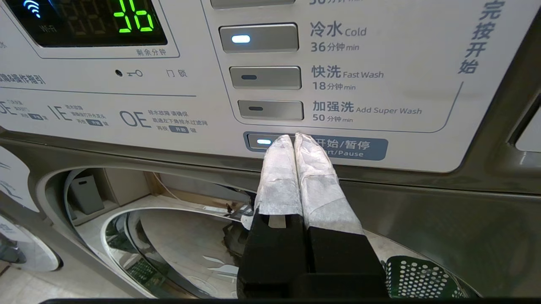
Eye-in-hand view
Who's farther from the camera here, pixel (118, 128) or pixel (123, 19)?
It would be pixel (118, 128).

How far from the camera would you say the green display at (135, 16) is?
4.3 in or so.

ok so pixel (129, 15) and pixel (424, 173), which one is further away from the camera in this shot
Pixel (424, 173), I'd say.

